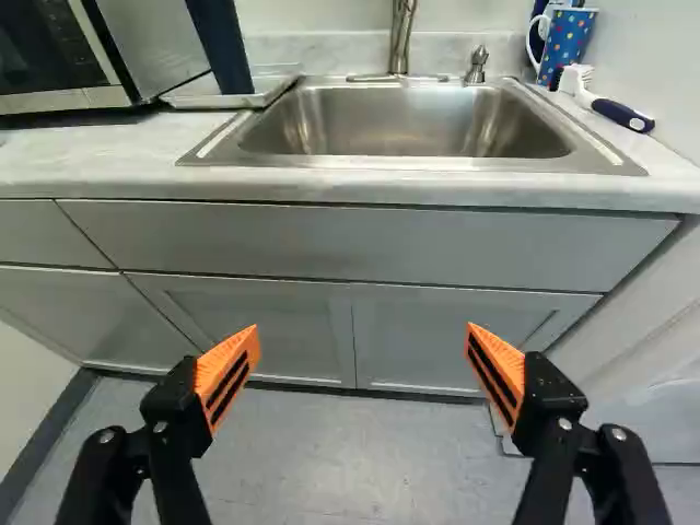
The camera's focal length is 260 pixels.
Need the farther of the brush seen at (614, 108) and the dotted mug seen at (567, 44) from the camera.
dotted mug
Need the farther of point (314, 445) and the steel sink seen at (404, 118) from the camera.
point (314, 445)
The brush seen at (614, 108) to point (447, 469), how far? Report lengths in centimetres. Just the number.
101.5
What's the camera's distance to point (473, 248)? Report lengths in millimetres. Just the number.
405
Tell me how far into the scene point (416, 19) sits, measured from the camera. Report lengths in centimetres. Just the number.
67.3
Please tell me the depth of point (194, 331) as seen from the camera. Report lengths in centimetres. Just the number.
69.4
